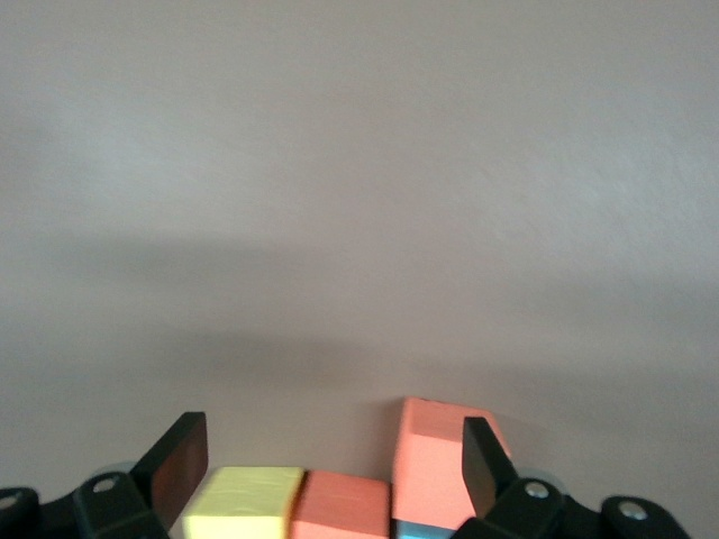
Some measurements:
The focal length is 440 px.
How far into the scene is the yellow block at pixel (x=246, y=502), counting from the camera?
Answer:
29.6 centimeters.
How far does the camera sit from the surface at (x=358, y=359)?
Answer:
32.3 centimeters.
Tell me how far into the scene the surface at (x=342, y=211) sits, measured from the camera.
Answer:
31.1 centimeters.
